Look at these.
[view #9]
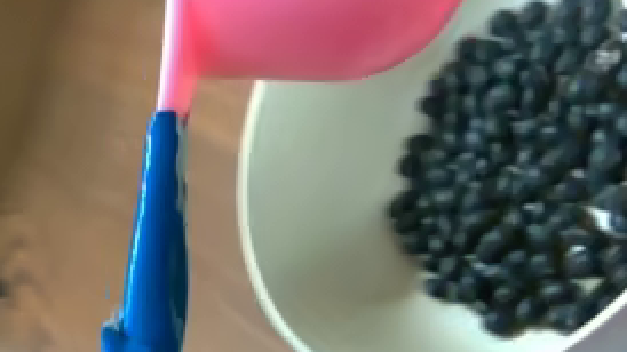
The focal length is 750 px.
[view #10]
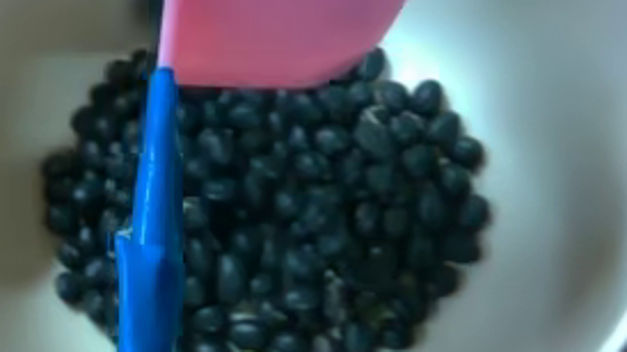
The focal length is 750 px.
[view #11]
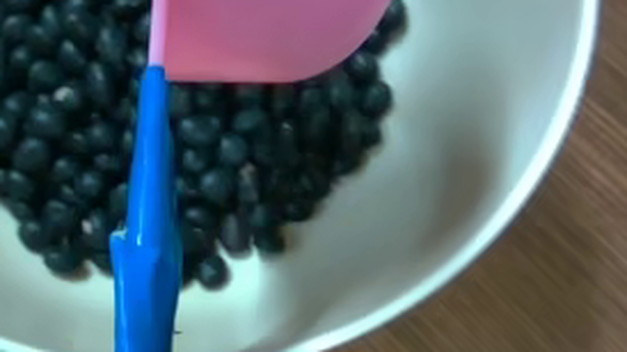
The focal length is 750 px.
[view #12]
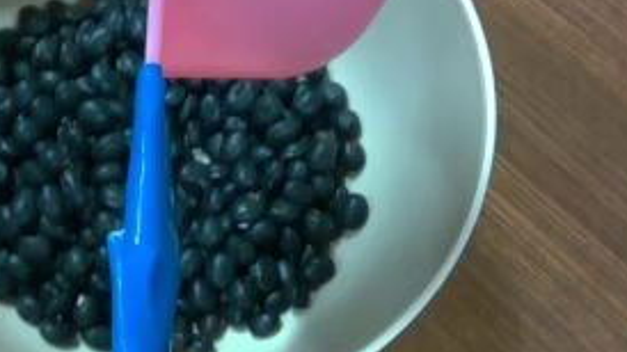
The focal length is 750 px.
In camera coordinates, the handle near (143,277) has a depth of 7.3 cm.
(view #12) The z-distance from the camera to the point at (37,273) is 20.9 cm.
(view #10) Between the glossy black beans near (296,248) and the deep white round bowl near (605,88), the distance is 7.6 cm.
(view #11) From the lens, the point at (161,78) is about 10.7 cm away.
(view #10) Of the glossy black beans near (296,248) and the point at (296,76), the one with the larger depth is the glossy black beans near (296,248).
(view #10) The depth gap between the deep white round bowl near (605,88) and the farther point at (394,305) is 2.6 cm.
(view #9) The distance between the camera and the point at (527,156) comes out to 26.5 cm.
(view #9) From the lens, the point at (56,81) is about 83.6 cm away.
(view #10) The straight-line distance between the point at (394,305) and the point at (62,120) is 10.8 cm.
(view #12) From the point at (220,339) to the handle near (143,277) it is 15.1 cm.
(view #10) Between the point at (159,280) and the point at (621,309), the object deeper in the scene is the point at (621,309).
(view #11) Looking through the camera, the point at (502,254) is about 24.7 cm away.
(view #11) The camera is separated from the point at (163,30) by 11.6 cm.
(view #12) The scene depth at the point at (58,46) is 21.9 cm.
